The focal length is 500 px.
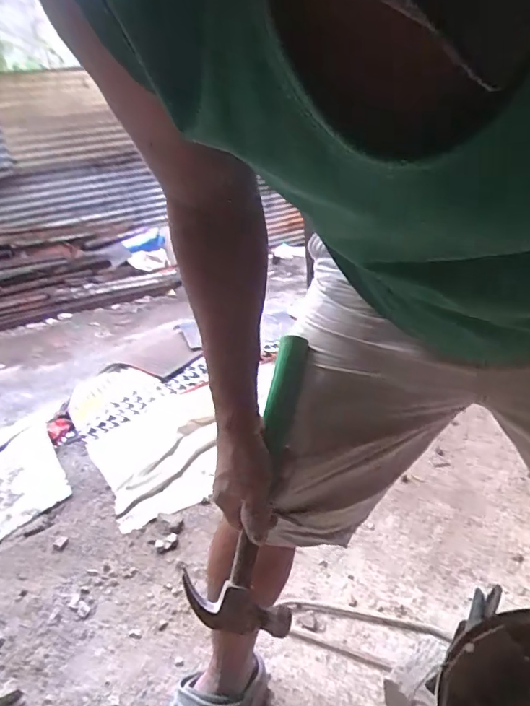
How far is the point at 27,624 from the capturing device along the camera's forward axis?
995 mm

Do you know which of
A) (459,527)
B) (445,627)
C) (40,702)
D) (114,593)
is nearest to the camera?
(40,702)

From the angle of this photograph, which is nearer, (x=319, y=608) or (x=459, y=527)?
(x=319, y=608)

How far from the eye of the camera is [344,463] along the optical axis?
566 mm

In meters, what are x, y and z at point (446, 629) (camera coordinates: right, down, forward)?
(0.334, 0.509, 0.923)

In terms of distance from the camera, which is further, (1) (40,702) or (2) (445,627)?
(2) (445,627)

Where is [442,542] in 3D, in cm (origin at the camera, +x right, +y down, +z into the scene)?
(39.7, 42.3, 112.0)

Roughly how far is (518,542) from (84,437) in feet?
4.099

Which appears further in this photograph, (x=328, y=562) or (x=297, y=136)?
(x=328, y=562)

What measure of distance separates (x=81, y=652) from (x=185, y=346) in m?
1.100

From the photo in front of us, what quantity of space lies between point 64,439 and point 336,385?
1323 mm

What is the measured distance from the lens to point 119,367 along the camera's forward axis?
6.291ft

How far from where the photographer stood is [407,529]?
1.156 m

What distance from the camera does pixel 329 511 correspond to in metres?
0.592

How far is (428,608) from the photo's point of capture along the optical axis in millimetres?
970

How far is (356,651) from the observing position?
90.0 cm

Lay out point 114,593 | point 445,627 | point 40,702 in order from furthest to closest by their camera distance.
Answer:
point 114,593
point 445,627
point 40,702

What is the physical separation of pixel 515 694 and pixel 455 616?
1.778 ft

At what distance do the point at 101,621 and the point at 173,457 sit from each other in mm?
511

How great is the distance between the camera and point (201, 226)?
460mm

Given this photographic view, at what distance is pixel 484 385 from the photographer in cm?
50.9

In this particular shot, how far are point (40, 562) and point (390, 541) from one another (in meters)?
0.798

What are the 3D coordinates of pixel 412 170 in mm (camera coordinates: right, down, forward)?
(63, -78, 214)
